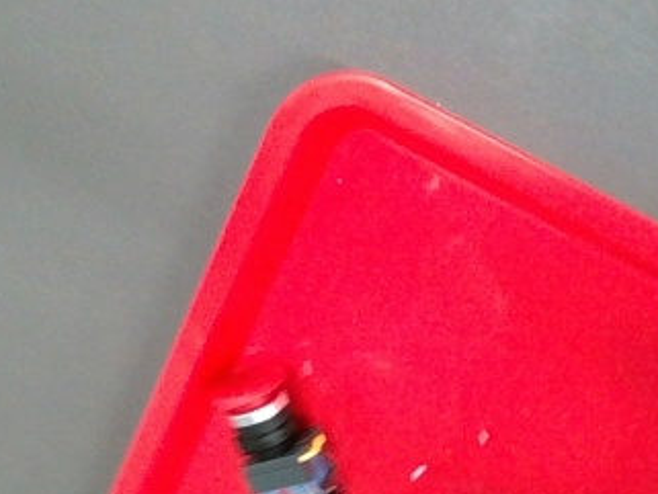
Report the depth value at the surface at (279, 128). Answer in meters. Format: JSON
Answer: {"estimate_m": 0.330}
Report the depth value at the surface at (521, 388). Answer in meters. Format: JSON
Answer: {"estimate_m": 0.353}
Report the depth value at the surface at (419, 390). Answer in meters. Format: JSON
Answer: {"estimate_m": 0.367}
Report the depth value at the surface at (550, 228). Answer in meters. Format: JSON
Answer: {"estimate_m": 0.334}
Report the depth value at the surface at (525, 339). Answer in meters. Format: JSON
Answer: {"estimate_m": 0.347}
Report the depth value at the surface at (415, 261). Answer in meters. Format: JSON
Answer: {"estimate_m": 0.354}
